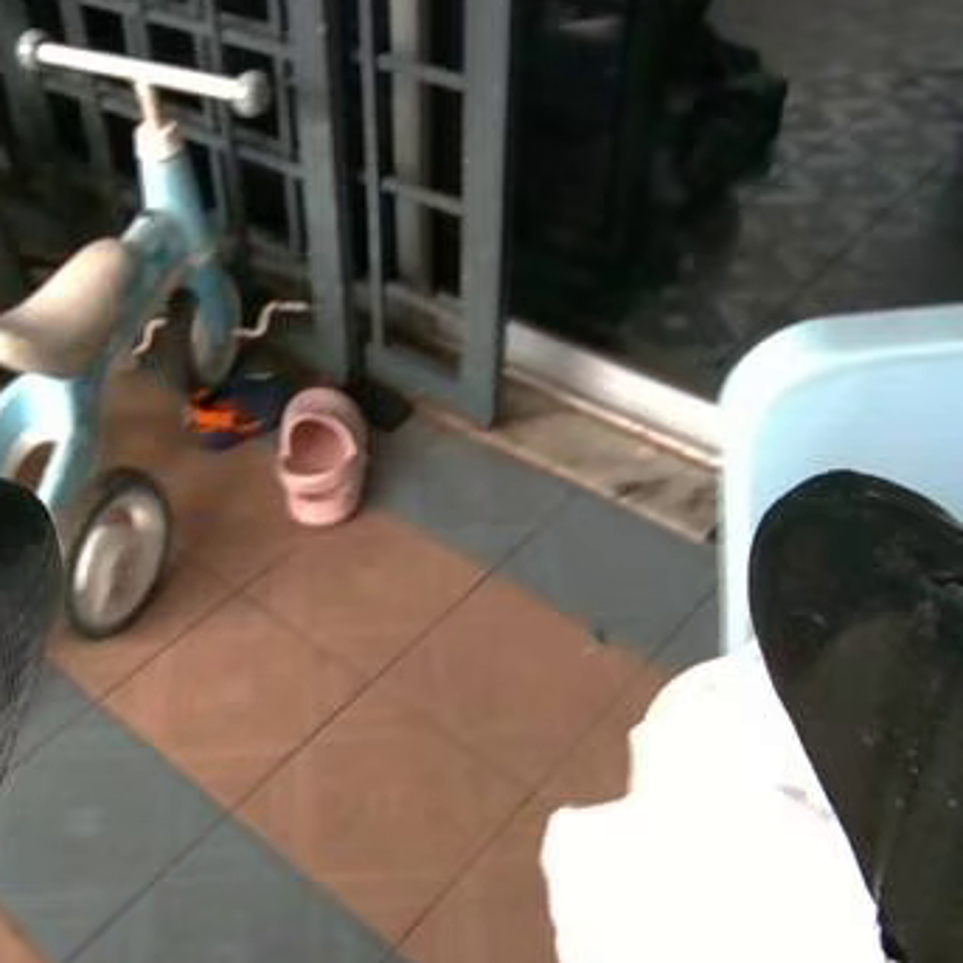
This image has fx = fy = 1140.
In this image, the depth of the pink shoe is roughly 47.7 inches.
Side to side, the width of the pink shoe is about 3.9 inches.
Taking depth into account, the pink shoe and the white garment are 36.9 inches apart.
